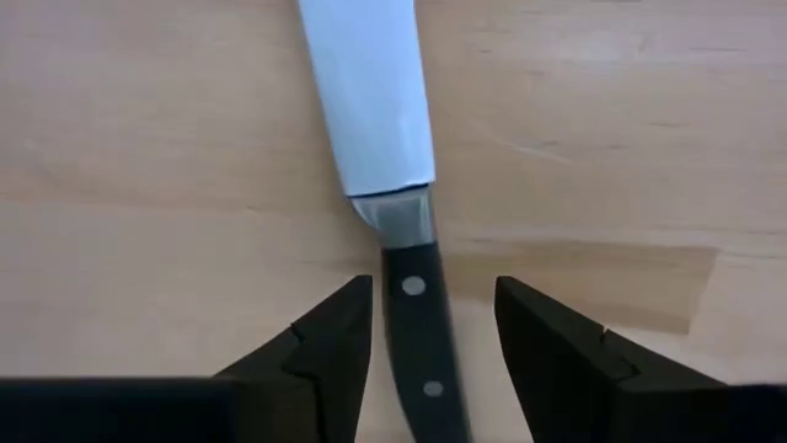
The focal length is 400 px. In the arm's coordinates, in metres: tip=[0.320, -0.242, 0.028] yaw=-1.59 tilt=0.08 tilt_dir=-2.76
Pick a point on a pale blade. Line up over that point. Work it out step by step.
Pale blade: at (368, 100)
Spot straight below the gripper: (432, 290)
Gap right in the picture ≈ -0.017 m
Gap up in the picture ≈ 0.050 m
Picture right, in the arm's axes = (cos(yaw), sin(yaw)) = (cos(-1.59), sin(-1.59)) = (-0.019, -1.000)
Picture up, in the arm's axes = (-sin(yaw), cos(yaw)) = (1.000, -0.019)
Move = gap right × picture right + gap up × picture up = -0.017 × (-0.019, -1.000) + 0.050 × (1.000, -0.019) = (0.050, 0.016) m
New position = tip + move = (0.320, -0.242) + (0.050, 0.016) = (0.370, -0.226) m
Distance to move = √(0.050² + 0.016²) = 0.052 m
Already lined up (within 0.02 m)? 0.052 ≥ 0.02, so no
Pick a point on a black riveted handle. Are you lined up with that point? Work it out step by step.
Black riveted handle: at (416, 351)
Spot straight below the gripper: (432, 290)
Gap right in the picture ≈ -0.005 m
Gap up in the picture ≈ -0.020 m
Picture right, in the arm's axes = (cos(yaw), sin(yaw)) = (cos(-1.59), sin(-1.59)) = (-0.019, -1.000)
Picture up, in the arm's axes = (-sin(yaw), cos(yaw)) = (1.000, -0.019)
Move = gap right × picture right + gap up × picture up = -0.005 × (-0.019, -1.000) + (-0.020) × (1.000, -0.019) = (-0.020, 0.005) m
New position = tip + move = (0.320, -0.242) + (-0.020, 0.005) = (0.300, -0.237) m
Distance to move = √((-0.020)² + 0.005²) = 0.021 m
Lined up (within 0.02 m)? 0.021 ≥ 0.02, so no
